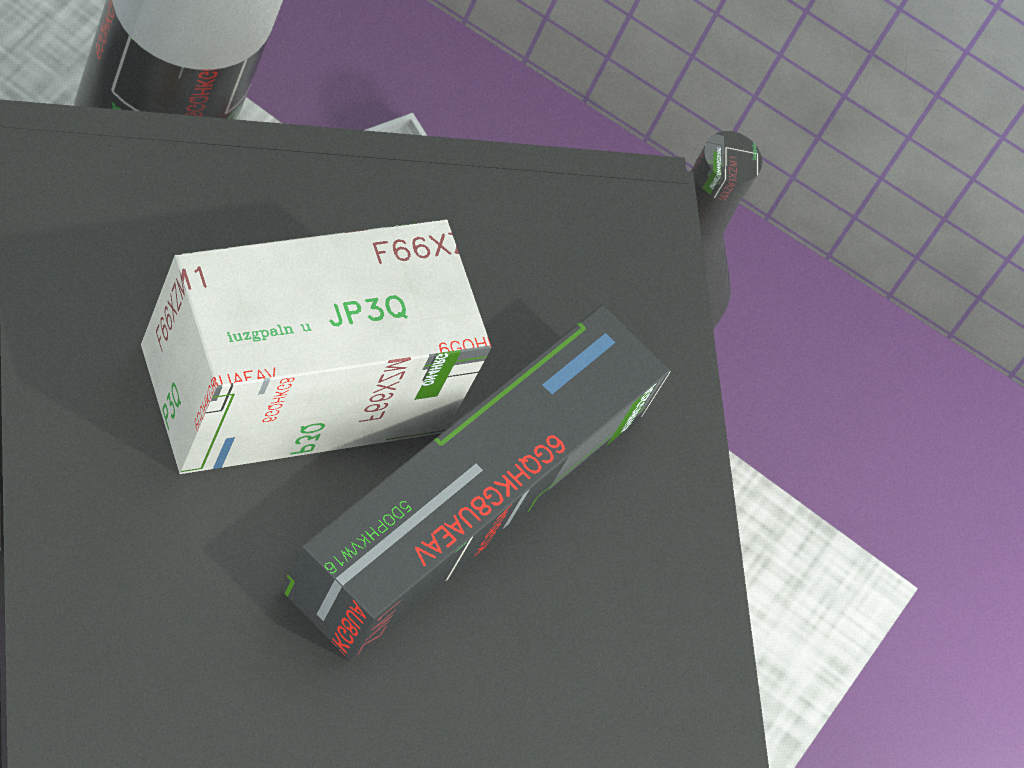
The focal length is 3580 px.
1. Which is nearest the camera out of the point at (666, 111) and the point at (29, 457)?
The point at (29, 457).
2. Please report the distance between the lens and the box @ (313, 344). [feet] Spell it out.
Five feet.
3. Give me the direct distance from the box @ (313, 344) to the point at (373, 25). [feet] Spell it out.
Two feet.
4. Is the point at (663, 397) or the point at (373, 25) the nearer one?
The point at (663, 397).
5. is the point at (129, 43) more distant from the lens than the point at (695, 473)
Yes.
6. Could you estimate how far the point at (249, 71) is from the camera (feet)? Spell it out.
Six feet.
